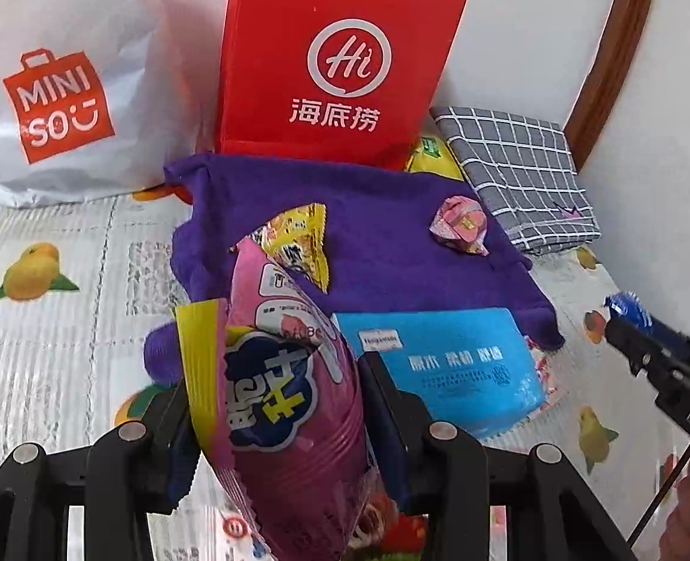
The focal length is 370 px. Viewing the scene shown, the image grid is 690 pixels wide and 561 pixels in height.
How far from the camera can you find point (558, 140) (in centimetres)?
58.2

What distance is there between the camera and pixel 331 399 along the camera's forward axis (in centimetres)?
9.0

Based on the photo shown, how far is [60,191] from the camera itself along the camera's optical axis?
0.28 m

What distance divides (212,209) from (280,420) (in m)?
0.26

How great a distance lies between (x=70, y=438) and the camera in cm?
16.9

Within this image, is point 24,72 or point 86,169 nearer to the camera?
point 24,72

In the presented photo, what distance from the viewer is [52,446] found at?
6.27 inches

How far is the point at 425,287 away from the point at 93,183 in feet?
1.11

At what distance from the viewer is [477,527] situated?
0.174ft

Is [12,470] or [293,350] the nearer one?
[12,470]

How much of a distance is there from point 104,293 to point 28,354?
0.260 ft

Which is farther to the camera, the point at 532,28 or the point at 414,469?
the point at 532,28

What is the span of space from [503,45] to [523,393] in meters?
0.51

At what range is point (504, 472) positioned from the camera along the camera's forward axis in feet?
0.24

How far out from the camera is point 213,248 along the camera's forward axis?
280 mm

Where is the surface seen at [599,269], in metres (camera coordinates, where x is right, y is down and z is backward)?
(0.437, -0.012, -0.521)

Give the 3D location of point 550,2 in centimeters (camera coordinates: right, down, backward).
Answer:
(36.3, -43.7, -40.8)

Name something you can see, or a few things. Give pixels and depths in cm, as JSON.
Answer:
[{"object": "purple towel", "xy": [383, 233], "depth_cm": 38.7}, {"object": "tall pink snack bag", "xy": [293, 426], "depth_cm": 8.5}, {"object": "white MINISO plastic bag", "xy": [52, 76], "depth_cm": 19.0}, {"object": "red paper bag", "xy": [335, 52], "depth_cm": 30.0}, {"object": "blue tissue pack", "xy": [456, 372], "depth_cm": 22.3}, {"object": "bed", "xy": [9, 378], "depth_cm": 17.1}]
